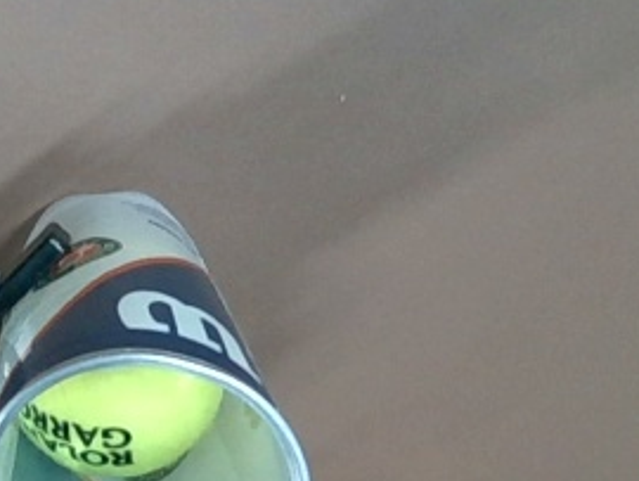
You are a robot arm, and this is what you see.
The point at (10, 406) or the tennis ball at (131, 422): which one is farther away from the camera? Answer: The tennis ball at (131, 422) is the farther one.
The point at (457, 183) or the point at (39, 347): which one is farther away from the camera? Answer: The point at (457, 183) is the farther one.
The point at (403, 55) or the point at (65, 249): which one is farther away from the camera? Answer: The point at (403, 55) is the farther one.
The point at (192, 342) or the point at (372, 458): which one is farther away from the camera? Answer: The point at (372, 458) is the farther one.
